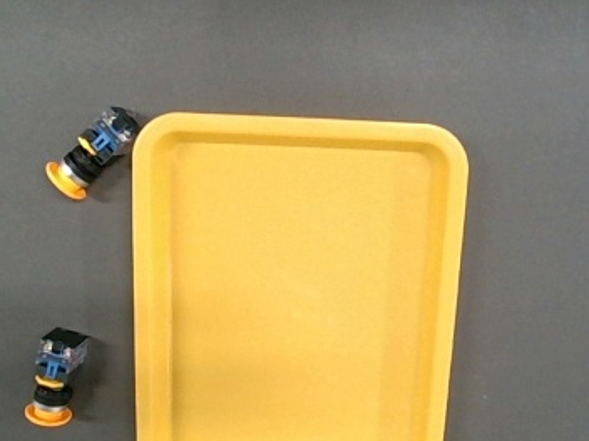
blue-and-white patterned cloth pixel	Blue-and-white patterned cloth not visible.
depth at the spot at (233, 126) (meters)	0.512
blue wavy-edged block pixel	No blue wavy-edged block in view.
3D distance between the yellow tray at (293, 309) and the spot at (265, 50) (meters)	0.218
the spot at (544, 126) camera depth (meters)	0.537
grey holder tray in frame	N.
